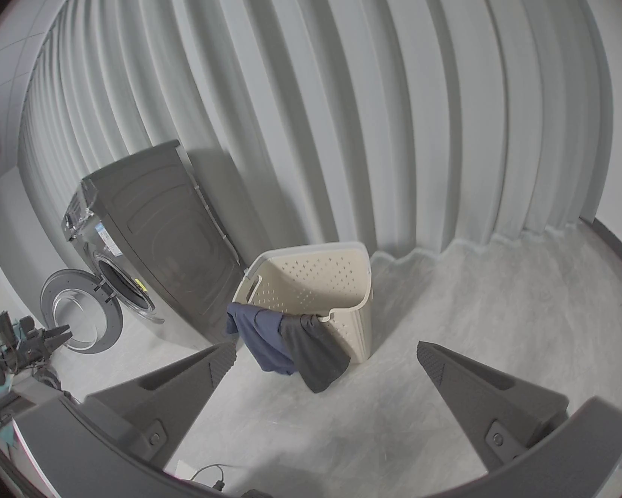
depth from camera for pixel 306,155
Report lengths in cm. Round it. The camera is 73 cm from pixel 306,155.
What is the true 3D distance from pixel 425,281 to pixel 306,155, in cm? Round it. Somewhere around 75 cm.
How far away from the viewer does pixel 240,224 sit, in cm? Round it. About 98 cm from the camera.
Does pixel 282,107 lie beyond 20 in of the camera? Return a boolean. true
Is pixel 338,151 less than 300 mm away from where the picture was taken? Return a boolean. false
